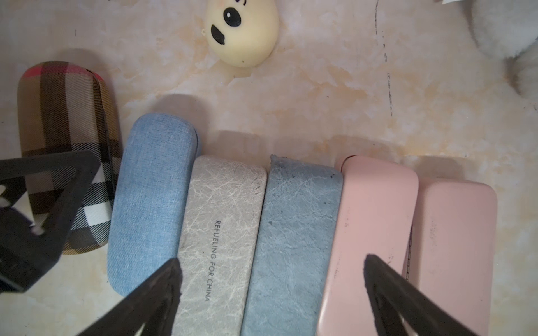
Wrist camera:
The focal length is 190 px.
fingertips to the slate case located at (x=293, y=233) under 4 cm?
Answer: No
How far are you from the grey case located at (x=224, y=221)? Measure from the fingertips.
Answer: 3 in
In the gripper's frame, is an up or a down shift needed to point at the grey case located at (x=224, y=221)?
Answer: Down
